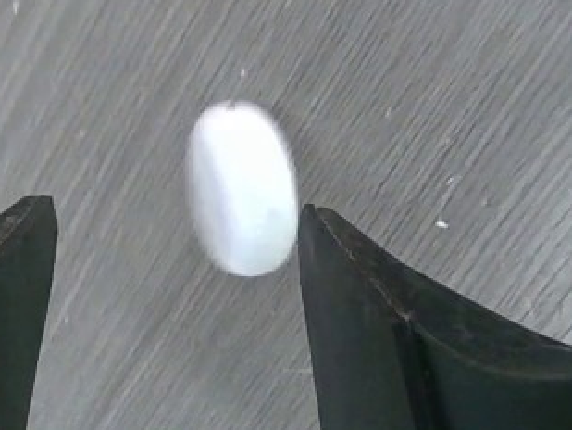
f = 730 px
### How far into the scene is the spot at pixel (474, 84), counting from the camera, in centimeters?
21.9 cm

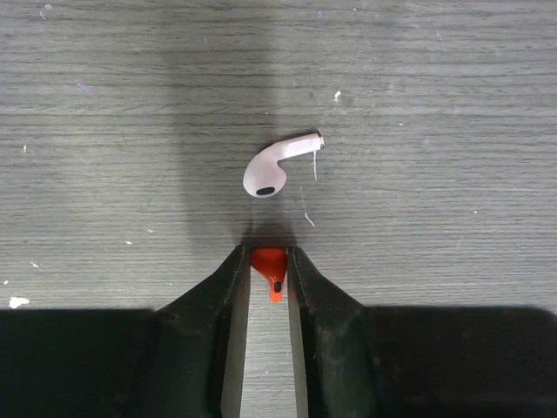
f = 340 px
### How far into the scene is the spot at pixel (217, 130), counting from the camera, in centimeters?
12.2 cm

